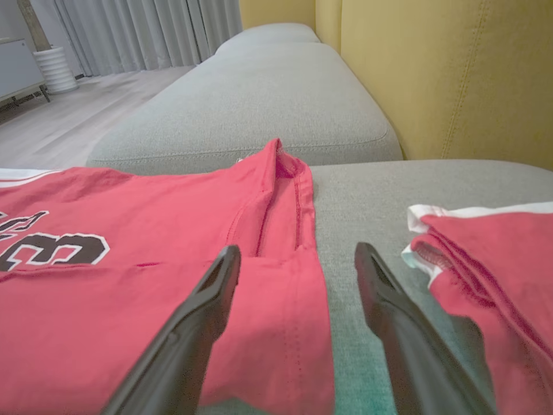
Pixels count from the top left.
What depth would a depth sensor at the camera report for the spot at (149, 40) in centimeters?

321.0 centimetres

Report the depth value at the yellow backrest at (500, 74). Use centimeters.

33.2 centimetres

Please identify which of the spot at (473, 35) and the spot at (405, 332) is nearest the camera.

the spot at (405, 332)

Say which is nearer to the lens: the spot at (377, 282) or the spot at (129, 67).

the spot at (377, 282)

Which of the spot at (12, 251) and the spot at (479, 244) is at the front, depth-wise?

the spot at (479, 244)

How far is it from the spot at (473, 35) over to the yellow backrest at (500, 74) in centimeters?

5.8 centimetres

